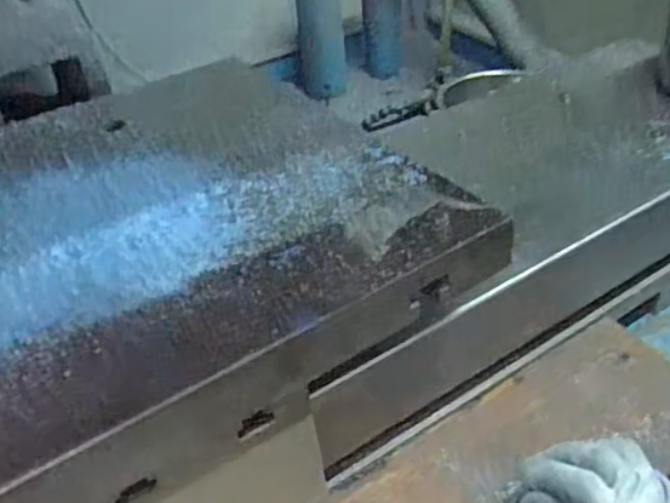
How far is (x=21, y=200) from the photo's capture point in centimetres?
43.2

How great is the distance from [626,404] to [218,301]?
0.300 meters

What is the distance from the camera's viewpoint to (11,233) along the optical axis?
0.404 metres

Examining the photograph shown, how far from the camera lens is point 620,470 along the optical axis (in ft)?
1.149

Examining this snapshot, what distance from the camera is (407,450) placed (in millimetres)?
446

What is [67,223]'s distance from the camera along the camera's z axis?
1.335 feet

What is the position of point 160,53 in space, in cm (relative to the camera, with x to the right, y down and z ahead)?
(-23.0, -26.1, 97.1)

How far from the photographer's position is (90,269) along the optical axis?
1.213ft

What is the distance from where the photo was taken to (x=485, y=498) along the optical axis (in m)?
0.411

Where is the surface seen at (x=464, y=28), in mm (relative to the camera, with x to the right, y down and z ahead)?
(175, -296, 935)

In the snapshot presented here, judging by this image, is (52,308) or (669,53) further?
(669,53)

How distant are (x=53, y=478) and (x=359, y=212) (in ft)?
0.658

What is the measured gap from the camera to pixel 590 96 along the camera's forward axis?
69.2 centimetres

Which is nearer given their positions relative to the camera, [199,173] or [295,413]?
[295,413]

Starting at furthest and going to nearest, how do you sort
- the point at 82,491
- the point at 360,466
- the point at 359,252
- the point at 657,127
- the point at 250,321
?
1. the point at 657,127
2. the point at 360,466
3. the point at 359,252
4. the point at 250,321
5. the point at 82,491

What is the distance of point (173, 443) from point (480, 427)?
0.226m

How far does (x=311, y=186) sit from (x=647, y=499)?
0.836 feet

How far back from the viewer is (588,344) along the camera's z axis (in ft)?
1.651

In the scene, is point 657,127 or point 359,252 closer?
point 359,252

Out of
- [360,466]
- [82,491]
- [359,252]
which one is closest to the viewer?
[82,491]

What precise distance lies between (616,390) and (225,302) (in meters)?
0.296

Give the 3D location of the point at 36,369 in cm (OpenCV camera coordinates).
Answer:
(-13.0, 5.2, 31.5)

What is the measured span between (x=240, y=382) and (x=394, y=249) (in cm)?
10.5
